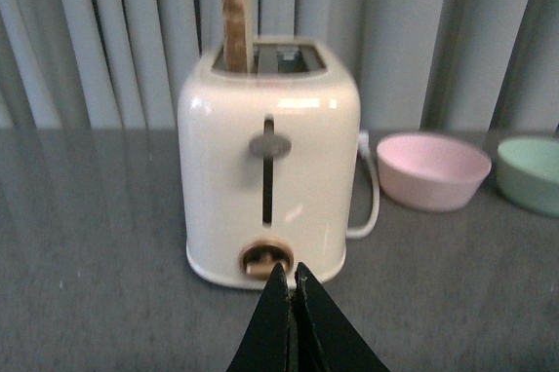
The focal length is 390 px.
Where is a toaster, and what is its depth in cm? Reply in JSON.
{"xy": [267, 134], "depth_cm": 21.9}
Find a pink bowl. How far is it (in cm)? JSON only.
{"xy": [438, 168], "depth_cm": 46.9}
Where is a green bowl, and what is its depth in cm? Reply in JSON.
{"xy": [534, 193], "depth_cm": 39.5}
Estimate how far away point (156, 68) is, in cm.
57.9
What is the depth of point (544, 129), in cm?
61.5
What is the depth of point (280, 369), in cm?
6.4
